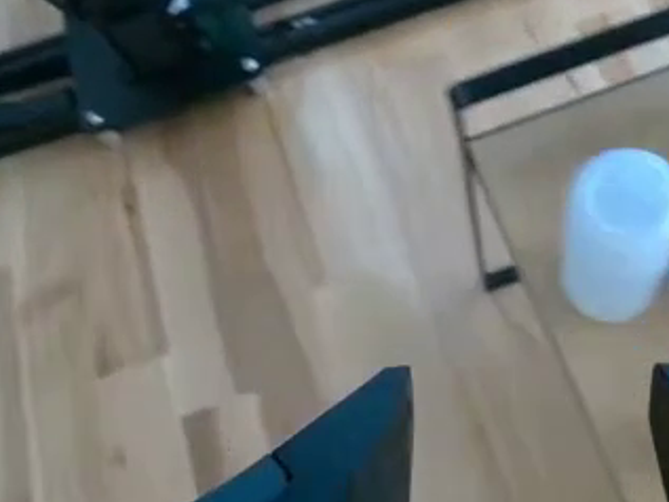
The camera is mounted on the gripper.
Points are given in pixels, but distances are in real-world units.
The straight-line distance between pixel 110,188 and pixel 47,254 is 5.7 cm.
Between pixel 190,20 and pixel 366,471, the distance is 44.0 cm.
By my estimate, pixel 5,406 is 44.0 cm from the camera.
Pixel 190,20 has a depth from the camera of 46.9 cm.
